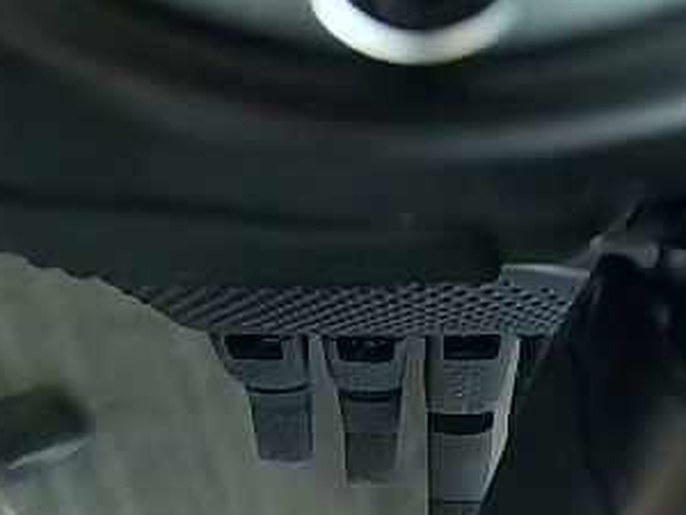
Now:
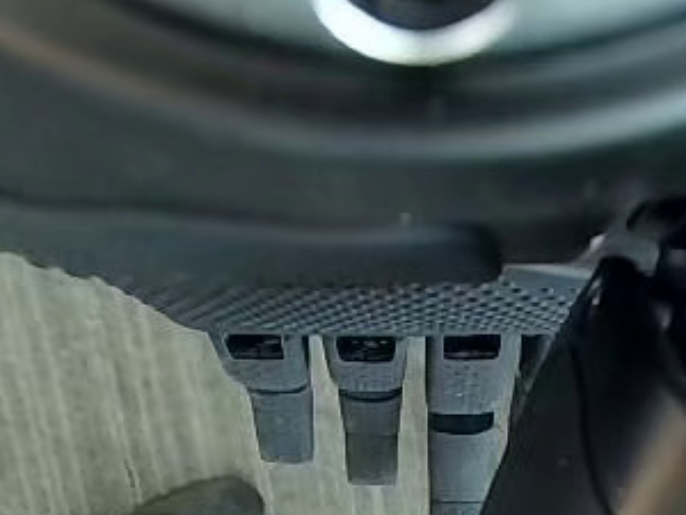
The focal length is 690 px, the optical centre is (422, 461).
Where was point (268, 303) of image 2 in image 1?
on the gripper
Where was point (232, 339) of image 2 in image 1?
on the gripper
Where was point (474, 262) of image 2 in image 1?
on the gripper
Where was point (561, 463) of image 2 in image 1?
on the gripper
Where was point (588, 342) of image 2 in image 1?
on the gripper
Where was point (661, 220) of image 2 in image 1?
on the gripper
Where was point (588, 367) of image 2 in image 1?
on the gripper
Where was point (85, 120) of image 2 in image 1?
on the gripper
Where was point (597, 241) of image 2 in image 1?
on the gripper
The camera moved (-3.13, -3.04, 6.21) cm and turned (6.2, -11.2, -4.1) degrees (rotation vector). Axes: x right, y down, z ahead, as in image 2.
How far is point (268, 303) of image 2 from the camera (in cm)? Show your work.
Match in image 1: it moves with the camera, so can't triangulate
Depth ≈ 8.9 cm
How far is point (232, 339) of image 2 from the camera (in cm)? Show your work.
Match in image 1: it moves with the camera, so can't triangulate
Depth ≈ 11.6 cm
